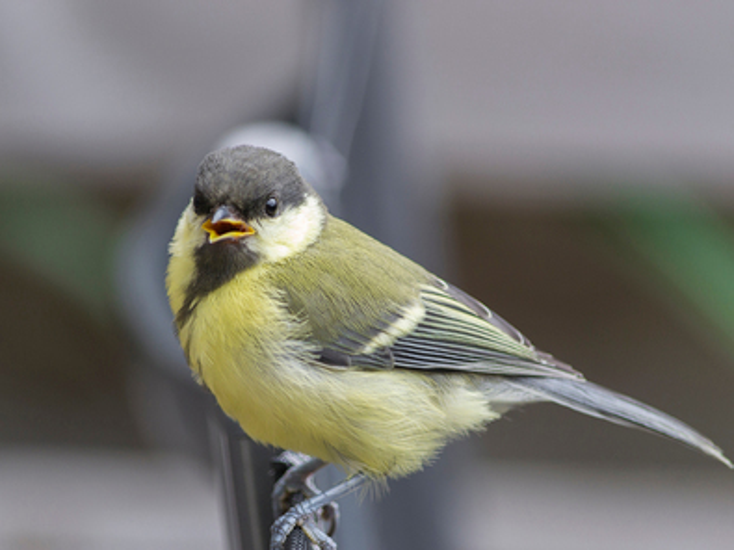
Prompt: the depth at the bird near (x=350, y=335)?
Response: 0.267 m

